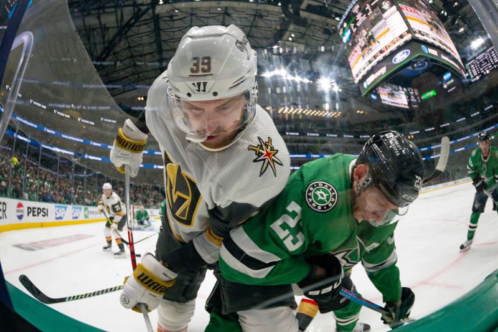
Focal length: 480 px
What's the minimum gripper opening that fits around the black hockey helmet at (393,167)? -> I'd put it at 0.24 metres.
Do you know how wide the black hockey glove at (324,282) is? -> Somewhere near 0.18 metres.
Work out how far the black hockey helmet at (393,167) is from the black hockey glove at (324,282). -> Somewhere around 0.53 metres.
